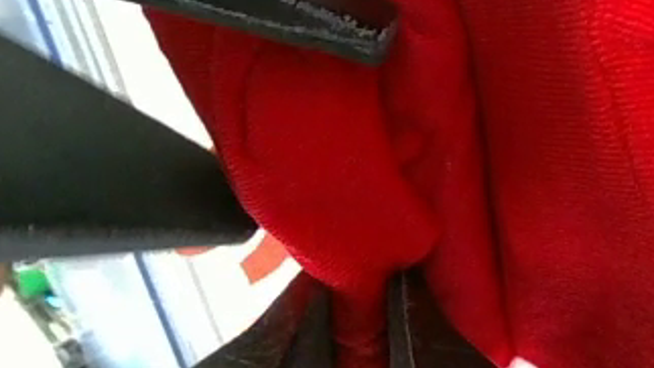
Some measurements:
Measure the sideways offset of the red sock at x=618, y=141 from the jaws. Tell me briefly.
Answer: Just about 1.4 in right.
